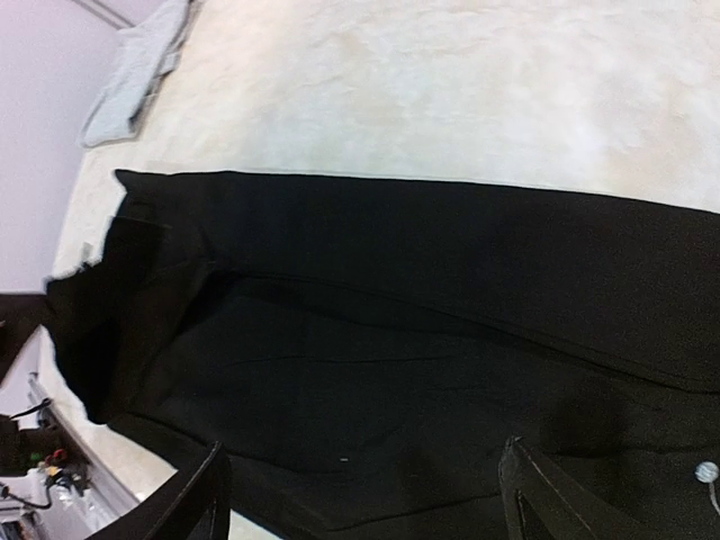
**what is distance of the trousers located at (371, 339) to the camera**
23.2 cm.

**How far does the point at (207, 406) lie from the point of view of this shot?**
26.8 cm.

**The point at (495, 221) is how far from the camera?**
21.4 cm.

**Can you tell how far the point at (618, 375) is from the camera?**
16.2 cm.

